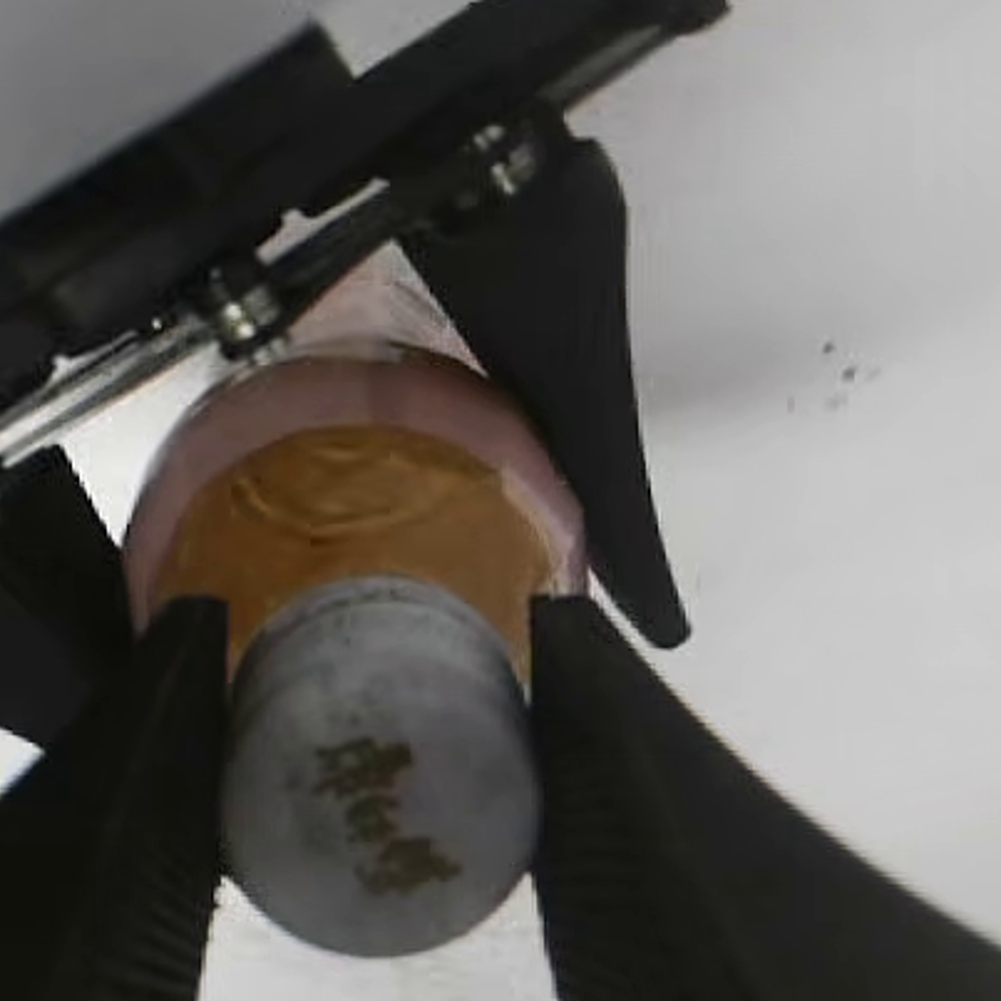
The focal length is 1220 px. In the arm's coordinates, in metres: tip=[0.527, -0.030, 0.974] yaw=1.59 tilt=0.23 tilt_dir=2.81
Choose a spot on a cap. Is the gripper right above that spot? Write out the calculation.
Cap: pixel (371, 806)
Spot straight below the gripper: (383, 693)
Offset right in the picture ~ -0.003 m
Offset up in the picture ~ 0.001 m
Picture right, in the arm's axes = (cos(yaw), sin(yaw)) = (cos(1.59), sin(1.59)) = (-0.019, 1.000)
Picture up, in the arm's axes = (-sin(yaw), cos(yaw)) = (-1.000, -0.019)
Move = offset right * picture right + offset up * picture up = -0.003 * (-0.019, 1.000) + 0.001 * (-1.000, -0.019) = (-0.001, -0.003) m
Goal = tip + move = (0.527, -0.030) + (-0.001, -0.003) = (0.526, -0.033) m
Length of the move = sqrt((-0.001)**2 + (-0.003)**2) = 0.003 m
Lined up (within 0.02 m)? 0.003 < 0.02, so yes
